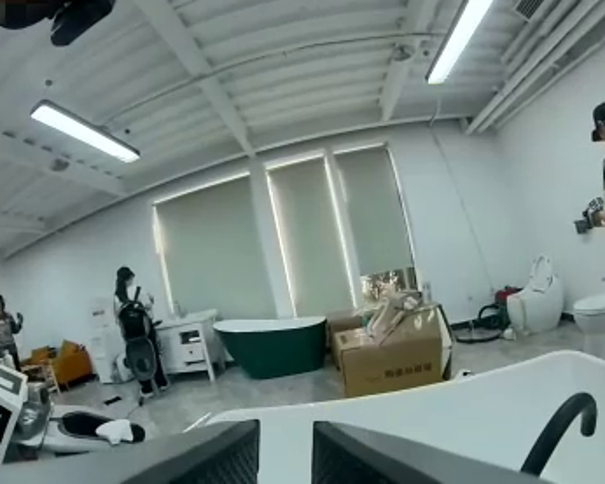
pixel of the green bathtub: (273, 343)
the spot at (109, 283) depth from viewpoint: 11.3 feet
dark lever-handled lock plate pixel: Not visible
